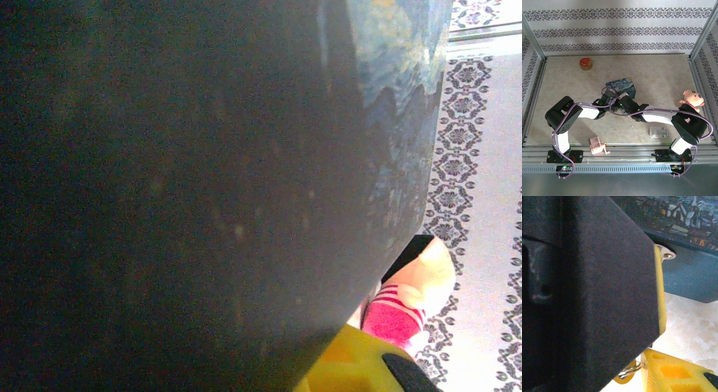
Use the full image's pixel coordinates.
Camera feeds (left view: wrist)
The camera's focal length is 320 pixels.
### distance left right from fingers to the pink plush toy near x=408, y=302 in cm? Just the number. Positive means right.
18.4

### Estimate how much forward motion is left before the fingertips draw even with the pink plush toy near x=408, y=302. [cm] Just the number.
22.7

